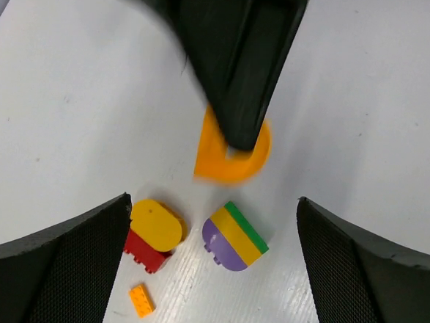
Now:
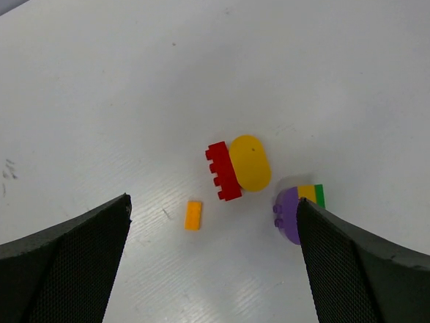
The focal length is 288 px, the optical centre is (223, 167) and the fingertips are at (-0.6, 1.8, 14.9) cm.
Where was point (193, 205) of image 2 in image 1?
[135, 292]
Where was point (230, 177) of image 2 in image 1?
[145, 249]
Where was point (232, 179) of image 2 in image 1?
[148, 250]
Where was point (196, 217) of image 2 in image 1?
[143, 301]
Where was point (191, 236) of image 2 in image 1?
[150, 320]
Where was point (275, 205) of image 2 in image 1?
[205, 244]
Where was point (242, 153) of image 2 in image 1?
[143, 220]
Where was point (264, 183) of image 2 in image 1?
[180, 234]
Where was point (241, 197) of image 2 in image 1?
[166, 259]
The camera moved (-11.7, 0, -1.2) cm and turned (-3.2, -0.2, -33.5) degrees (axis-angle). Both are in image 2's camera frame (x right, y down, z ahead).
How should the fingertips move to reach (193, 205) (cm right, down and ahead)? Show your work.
Same point in image 1: (135, 292)
Lens distortion: small
With the camera's turn undone = (135, 292) rotated by (3.2, 0.2, 33.5) degrees = (89, 207)
Disparity in x = 89 − 193 = -104 px
Pixels from centre = 89 − 223 = -134 px
Depth = (focal length × move right − pixels from centre × move ahead) ÷ disparity = (288 × (-11.7) − (-134) × (-1.2)) ÷ (-104) = (-3369.6 − 160.8) ÷ (-104) = -3530.4 ÷ (-104) = 33.9 cm
Right of the camera = (x − centre x) × depth ÷ focal length = (193 − 223) × 33.9 ÷ 288 = -3.5 cm
Down from the camera = (y − centre y) × depth ÷ focal length = (205 − 167) × 33.9 ÷ 288 = 4.5 cm
Offset = (right, down, depth) − fingertips = (-3.5, 4.5, 33.9) − (-0.6, 1.8, 14.9) = (-2.9, 2.7, 19.0) cm
Would the fingertips close on that exact spot? no
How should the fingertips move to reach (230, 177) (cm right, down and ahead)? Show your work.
Same point in image 1: (145, 249)
Lens distortion: small
With the camera's turn undone = (145, 249) rotated by (3.2, 0.2, 33.5) degrees = (119, 177)
Disparity in x = 119 − 230 = -111 px
Pixels from centre = 119 − 223 = -104 px
Depth = (focal length × move right − pixels from centre × move ahead) ÷ disparity = (288 × (-11.7) − (-104) × (-1.2)) ÷ (-111) = (-3369.6 − 124.8) ÷ (-111) = -3494.4 ÷ (-111) = 31.5 cm
Right of the camera = (x − centre x) × depth ÷ focal length = (230 − 223) × 31.5 ÷ 288 = 0.8 cm
Down from the camera = (y − centre y) × depth ÷ focal length = (177 − 167) × 31.5 ÷ 288 = 1.1 cm
Offset = (right, down, depth) − fingertips = (0.8, 1.1, 31.5) − (-0.6, 1.8, 14.9) = (1.4, -0.7, 16.6) cm
Would the fingertips close on that exact spot? no
